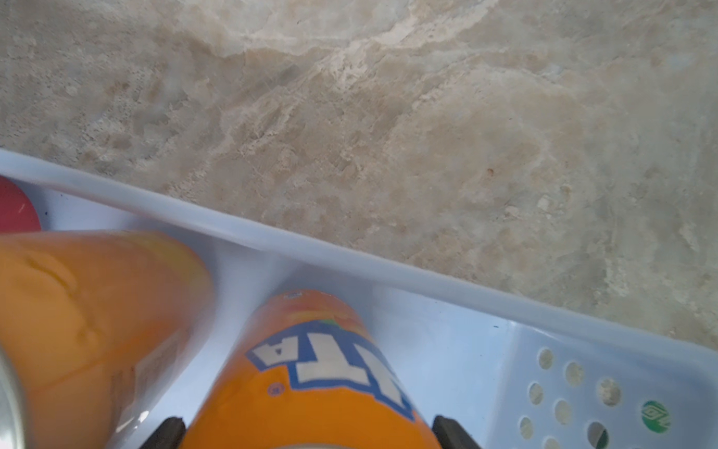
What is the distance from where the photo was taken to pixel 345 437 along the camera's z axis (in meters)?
0.064

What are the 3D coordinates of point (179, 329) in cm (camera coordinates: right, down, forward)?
(-6.3, 3.4, 11.4)

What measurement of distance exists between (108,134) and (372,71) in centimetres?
13.5

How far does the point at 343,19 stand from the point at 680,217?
7.51 inches

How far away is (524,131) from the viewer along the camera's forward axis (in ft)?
0.623

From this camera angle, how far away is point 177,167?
6.49 inches

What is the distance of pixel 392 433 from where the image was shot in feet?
0.227

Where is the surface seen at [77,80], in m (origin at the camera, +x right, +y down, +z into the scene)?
(-0.141, -0.067, 0.158)

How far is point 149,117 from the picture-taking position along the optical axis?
16.3 centimetres

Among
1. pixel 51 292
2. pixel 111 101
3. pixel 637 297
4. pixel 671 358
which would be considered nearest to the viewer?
pixel 51 292

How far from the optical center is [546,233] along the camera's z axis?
0.627ft

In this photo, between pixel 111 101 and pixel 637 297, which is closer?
pixel 111 101

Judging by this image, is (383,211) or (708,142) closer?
(383,211)

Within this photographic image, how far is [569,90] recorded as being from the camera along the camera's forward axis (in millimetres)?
193

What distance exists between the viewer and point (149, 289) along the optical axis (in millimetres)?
101

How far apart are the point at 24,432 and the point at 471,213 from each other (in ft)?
0.587

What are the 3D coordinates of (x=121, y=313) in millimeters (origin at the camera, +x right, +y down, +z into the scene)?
(-62, 22, 82)

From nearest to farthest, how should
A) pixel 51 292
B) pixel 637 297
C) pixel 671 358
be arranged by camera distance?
pixel 51 292, pixel 671 358, pixel 637 297

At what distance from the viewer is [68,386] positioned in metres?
0.061

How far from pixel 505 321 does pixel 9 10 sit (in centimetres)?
28.7

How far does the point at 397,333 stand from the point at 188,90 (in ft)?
0.504

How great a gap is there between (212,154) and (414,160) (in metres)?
0.101

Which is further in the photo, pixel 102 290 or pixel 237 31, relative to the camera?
pixel 237 31
